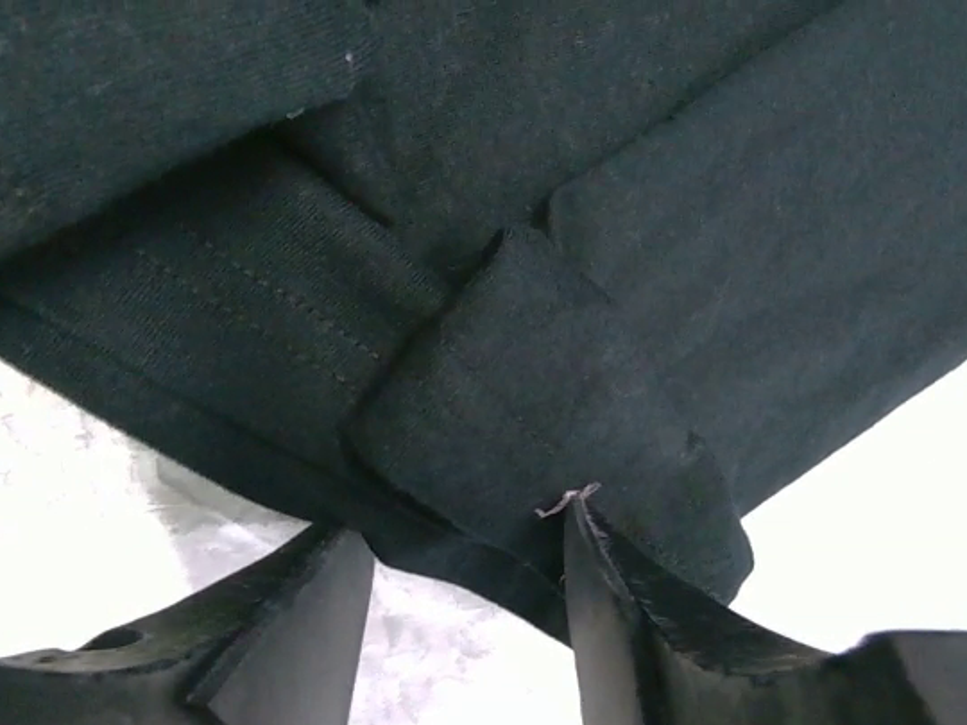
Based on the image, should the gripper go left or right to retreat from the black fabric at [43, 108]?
right

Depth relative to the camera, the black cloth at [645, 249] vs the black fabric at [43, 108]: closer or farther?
farther

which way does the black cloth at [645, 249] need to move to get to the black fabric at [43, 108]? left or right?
left

